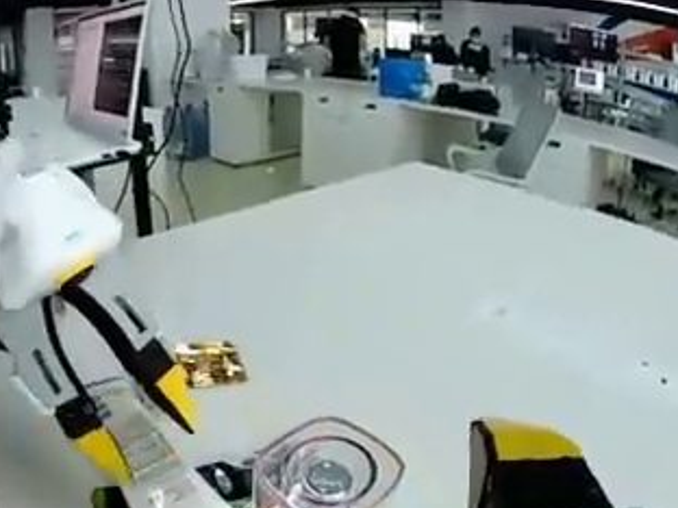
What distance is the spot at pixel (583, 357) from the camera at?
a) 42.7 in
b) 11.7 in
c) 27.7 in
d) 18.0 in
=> d
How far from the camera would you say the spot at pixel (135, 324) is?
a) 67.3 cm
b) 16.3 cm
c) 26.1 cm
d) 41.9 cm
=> c
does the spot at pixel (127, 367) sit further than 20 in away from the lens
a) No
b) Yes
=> a
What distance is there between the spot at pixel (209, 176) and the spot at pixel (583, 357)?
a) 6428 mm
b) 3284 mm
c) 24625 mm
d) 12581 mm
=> b
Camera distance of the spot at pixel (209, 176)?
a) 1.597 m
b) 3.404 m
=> b
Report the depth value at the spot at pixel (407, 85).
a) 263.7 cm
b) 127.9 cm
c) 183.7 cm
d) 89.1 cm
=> a
